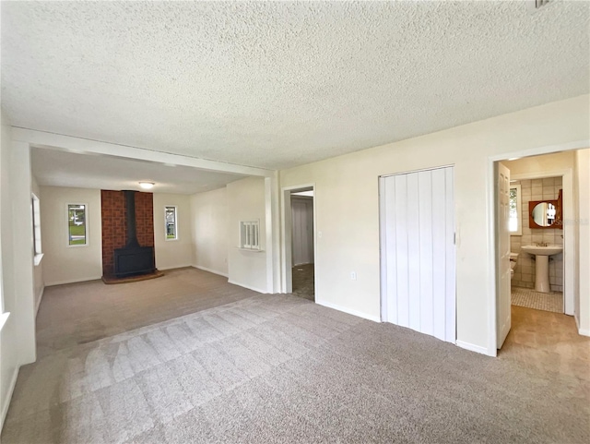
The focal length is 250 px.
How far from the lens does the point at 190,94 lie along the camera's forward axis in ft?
6.22

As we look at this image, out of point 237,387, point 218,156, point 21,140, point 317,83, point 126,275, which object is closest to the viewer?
point 317,83

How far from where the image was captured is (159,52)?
1.40 metres

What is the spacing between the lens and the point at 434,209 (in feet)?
9.68

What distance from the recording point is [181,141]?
303 cm

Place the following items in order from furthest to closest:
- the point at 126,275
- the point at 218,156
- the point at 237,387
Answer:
1. the point at 126,275
2. the point at 218,156
3. the point at 237,387

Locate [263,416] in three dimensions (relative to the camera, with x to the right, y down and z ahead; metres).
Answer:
(-0.23, 1.39, 1.77)

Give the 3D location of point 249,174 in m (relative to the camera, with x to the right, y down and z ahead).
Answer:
(-0.83, -0.87, 4.51)

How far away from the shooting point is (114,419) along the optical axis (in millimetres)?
1776

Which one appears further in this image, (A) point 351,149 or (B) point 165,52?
(A) point 351,149

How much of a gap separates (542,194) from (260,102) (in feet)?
18.4

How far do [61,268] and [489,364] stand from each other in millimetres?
8571

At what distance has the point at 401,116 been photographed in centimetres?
239

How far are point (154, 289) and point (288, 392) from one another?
4597 mm

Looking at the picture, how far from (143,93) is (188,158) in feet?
6.15

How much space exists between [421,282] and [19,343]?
172 inches

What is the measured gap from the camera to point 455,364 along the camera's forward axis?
2361mm

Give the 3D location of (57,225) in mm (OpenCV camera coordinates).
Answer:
(-5879, 91, 6121)

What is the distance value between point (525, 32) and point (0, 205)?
366 cm

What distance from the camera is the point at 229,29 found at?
1.25m

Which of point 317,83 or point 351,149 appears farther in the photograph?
point 351,149

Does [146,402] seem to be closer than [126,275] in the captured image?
Yes

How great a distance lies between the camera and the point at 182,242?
8172 millimetres
